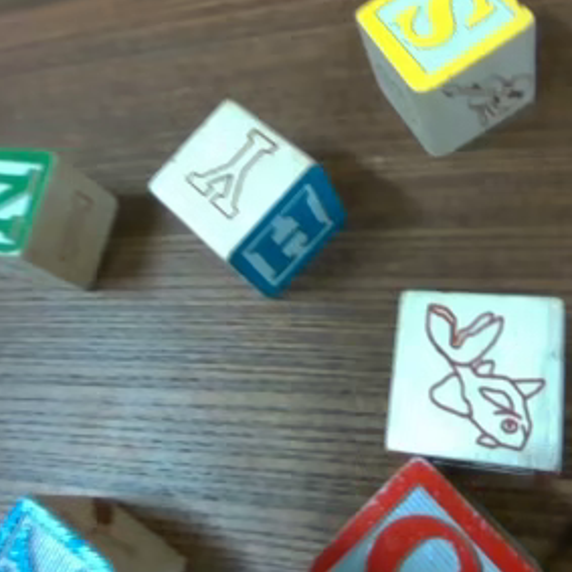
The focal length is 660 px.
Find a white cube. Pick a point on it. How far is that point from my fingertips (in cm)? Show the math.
Where the fingertips would meet: pixel (283, 495), depth ≈ 9.5 cm
White cube: pixel (478, 380), depth ≈ 11.6 cm
Ahead = object depth − fingertip depth = 11.6 − 9.5 = 2.1 cm
Right of the fingertips ≈ 3.4 cm
Down from the fingertips ≈ -1.3 cm
Distance = √(ahead² + right² + down²) = √(2.1² + 3.4² + (-1.3)²) = 4.2 cm
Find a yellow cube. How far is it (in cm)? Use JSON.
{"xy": [449, 37], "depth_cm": 14.1}
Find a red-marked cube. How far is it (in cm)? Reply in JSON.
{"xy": [423, 560], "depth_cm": 10.9}
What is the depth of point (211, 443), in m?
0.160
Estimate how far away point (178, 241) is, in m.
0.184
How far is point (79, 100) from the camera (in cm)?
21.7
